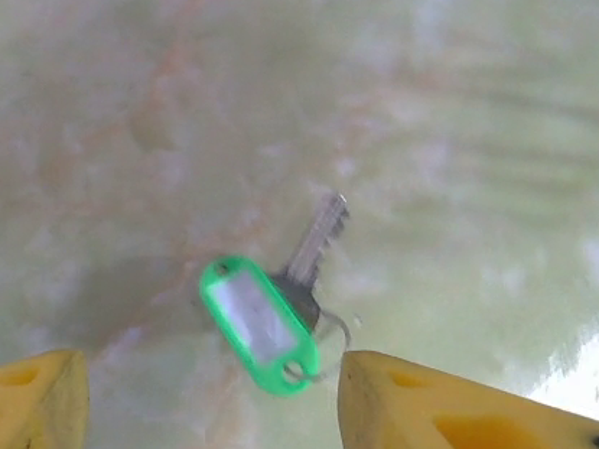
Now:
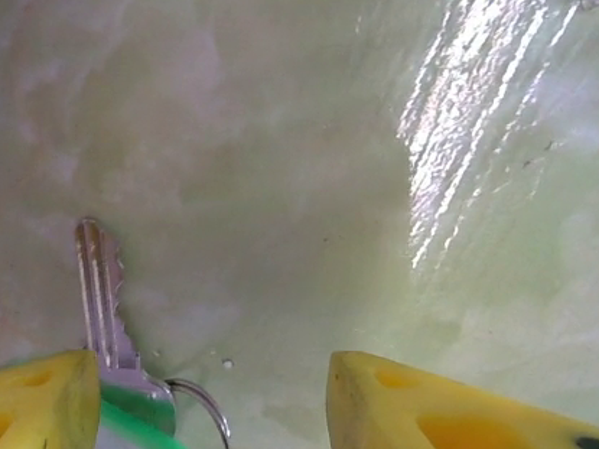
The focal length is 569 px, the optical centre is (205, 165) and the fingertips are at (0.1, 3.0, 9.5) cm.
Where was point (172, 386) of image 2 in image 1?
[322, 312]
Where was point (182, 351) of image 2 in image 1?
[338, 297]
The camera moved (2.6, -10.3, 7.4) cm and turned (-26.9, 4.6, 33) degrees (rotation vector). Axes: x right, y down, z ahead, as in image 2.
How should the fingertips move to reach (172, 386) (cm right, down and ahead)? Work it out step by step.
In image 1: (322, 312)
Lens distortion: small
With the camera's turn undone = (322, 312) rotated by (26.9, -4.6, -33) degrees = (263, -21)
Shift in y = -21 - 386 = -407 px
Pixels from centre = -21 - 165 = -186 px
Depth = (focal length * move down - pixels from centre * move ahead) / shift = (569 * (-10.3) - (-186) * 7.4) / (-407) = (-5860.7 - (-1376.4)) / (-407) = -4484.3 / (-407) = 11.0 cm
Right of the camera = (x - centre x) * depth / focal length = (172 - 205) * 11.0 / 569 = -0.6 cm
Down from the camera = (y - centre y) * depth / focal length = (386 - 165) * 11.0 / 569 = 4.3 cm
Offset = (right, down, depth) - fingertips = (-0.6, 4.3, 11.0) - (0.1, 3.0, 9.5) = (-0.7, 1.3, 1.5) cm
If I closed now, would that point be between the fingertips? no
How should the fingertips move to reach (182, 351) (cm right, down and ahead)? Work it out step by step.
In image 1: (338, 297)
Lens distortion: small
With the camera's turn undone = (338, 297) rotated by (26.9, -4.6, -33) degrees = (269, -44)
Shift in y = -44 - 351 = -395 px
Pixels from centre = -44 - 165 = -209 px
Depth = (focal length * move down - pixels from centre * move ahead) / shift = (569 * (-10.3) - (-209) * 7.4) / (-395) = (-5860.7 - (-1546.6)) / (-395) = -4314.1 / (-395) = 10.9 cm
Right of the camera = (x - centre x) * depth / focal length = (182 - 205) * 10.9 / 569 = -0.4 cm
Down from the camera = (y - centre y) * depth / focal length = (351 - 165) * 10.9 / 569 = 3.6 cm
Offset = (right, down, depth) - fingertips = (-0.4, 3.6, 10.9) - (0.1, 3.0, 9.5) = (-0.5, 0.6, 1.4) cm
If I closed now, would that point be between the fingertips? maybe
